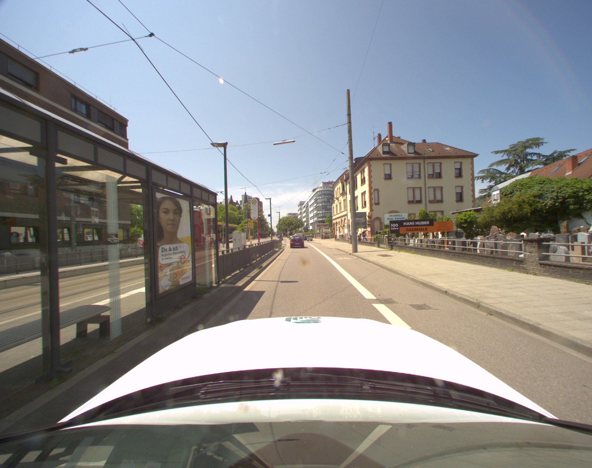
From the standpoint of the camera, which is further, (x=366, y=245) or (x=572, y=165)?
(x=572, y=165)

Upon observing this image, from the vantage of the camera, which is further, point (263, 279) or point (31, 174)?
point (263, 279)

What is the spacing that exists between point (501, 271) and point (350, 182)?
1109 centimetres

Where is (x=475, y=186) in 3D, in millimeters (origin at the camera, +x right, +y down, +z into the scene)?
(24184, -6338, 30527)

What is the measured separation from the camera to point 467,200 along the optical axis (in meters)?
30.5

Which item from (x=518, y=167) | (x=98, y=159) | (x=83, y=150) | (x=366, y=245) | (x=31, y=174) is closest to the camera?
(x=83, y=150)

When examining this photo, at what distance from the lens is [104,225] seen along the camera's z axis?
83.4 ft

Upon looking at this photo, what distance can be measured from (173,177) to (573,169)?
46.9m

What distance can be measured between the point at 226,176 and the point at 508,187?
73.1ft

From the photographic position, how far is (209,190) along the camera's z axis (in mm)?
6372

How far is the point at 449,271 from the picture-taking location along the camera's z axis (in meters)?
7.57

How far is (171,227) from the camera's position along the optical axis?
4150mm

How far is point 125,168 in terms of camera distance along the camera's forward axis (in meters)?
3.13

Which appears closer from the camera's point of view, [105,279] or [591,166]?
[105,279]

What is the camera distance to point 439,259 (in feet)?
33.7

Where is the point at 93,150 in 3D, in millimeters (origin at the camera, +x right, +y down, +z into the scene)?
(-2485, -967, 2659)

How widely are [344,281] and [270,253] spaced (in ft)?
34.0

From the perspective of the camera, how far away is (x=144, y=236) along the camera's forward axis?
3607 millimetres

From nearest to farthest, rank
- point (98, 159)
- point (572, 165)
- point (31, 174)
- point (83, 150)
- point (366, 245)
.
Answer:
point (83, 150)
point (98, 159)
point (31, 174)
point (366, 245)
point (572, 165)

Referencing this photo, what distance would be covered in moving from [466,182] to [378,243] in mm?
21230

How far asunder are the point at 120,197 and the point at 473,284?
7677 mm

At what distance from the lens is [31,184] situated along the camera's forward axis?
137 inches

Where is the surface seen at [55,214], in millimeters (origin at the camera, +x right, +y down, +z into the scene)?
(-2474, -179, 2240)
